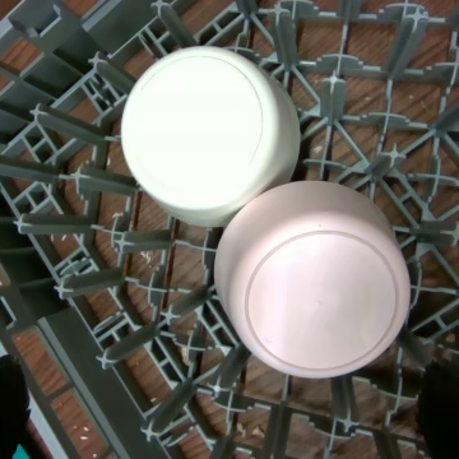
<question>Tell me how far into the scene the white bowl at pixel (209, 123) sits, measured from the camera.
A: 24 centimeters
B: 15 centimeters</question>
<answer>A</answer>
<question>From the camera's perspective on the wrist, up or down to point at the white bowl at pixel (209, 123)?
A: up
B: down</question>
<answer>A</answer>
